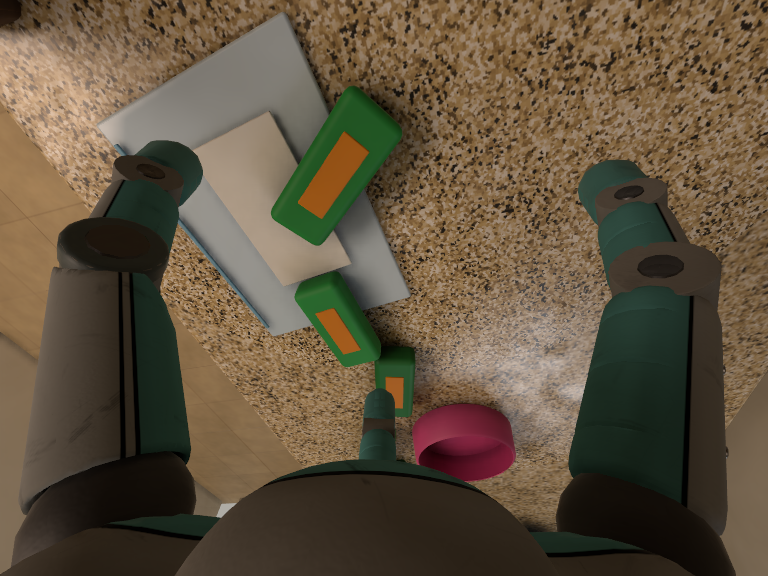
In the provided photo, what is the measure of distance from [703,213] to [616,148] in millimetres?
123

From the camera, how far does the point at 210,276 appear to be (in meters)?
0.376

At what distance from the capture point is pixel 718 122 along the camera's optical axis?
26.0 cm

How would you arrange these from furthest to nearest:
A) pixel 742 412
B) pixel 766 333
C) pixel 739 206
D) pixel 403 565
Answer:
pixel 742 412 → pixel 766 333 → pixel 739 206 → pixel 403 565

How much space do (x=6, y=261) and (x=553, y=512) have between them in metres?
2.152

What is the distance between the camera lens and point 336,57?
0.245 metres

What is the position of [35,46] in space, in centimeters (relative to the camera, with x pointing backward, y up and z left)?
(-24.9, 19.3, 27.8)

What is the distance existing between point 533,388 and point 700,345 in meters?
0.464

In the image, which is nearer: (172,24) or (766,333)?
(172,24)

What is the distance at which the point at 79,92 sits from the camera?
0.267 metres

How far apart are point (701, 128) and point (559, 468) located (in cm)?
61.1

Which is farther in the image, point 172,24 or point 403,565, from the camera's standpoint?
point 172,24

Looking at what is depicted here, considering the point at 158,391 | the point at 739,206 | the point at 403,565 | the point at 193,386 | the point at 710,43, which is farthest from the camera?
the point at 193,386

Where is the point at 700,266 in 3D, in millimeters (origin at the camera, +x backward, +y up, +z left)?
(-74, 5, -75)

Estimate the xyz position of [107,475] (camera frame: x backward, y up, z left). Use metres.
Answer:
(-0.050, -0.030, 0.044)

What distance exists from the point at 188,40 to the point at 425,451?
64.0 cm

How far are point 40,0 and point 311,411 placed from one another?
1.771ft

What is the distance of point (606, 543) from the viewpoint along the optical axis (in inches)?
1.79

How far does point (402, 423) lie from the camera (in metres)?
0.546

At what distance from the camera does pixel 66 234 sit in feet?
0.242

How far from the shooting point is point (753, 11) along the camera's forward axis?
22.0 centimetres

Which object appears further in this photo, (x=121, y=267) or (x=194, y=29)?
(x=194, y=29)

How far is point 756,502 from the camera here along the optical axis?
1.193m
